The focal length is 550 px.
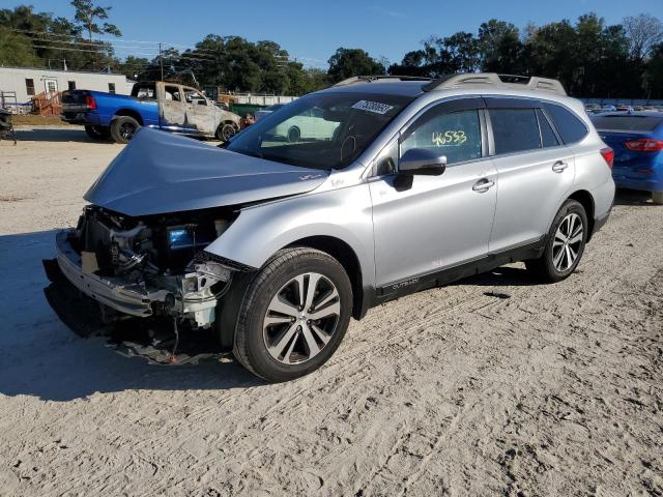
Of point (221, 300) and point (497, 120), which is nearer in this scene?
point (221, 300)

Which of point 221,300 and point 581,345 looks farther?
point 581,345

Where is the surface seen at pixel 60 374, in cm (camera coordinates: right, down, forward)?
(-171, 80, 345)

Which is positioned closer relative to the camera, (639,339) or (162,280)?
(162,280)

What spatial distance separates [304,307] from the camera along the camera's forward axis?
10.9ft

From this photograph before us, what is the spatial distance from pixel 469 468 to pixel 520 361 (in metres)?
1.28

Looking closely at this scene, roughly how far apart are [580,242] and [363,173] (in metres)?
2.99

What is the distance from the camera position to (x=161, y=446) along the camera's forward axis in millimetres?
2793

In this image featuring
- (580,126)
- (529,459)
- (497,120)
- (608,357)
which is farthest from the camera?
(580,126)

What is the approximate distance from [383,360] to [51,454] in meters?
2.05

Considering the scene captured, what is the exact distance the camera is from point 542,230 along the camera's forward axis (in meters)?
4.95

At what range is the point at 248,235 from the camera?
3.03m

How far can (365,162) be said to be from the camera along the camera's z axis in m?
3.63

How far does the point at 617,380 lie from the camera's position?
3.53 metres

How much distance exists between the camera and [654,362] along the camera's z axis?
378cm

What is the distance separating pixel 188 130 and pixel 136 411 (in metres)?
16.5

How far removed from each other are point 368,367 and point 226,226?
1.35 metres

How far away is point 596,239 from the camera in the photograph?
7188 millimetres

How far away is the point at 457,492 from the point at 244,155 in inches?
103

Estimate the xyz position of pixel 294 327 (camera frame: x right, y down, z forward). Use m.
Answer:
(-0.22, 0.48, 3.31)

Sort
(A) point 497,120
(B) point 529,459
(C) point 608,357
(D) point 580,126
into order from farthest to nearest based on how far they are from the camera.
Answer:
(D) point 580,126 → (A) point 497,120 → (C) point 608,357 → (B) point 529,459

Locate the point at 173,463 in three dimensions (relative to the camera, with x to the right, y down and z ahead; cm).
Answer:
(-77, 105, 267)

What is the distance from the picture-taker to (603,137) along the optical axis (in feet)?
31.2
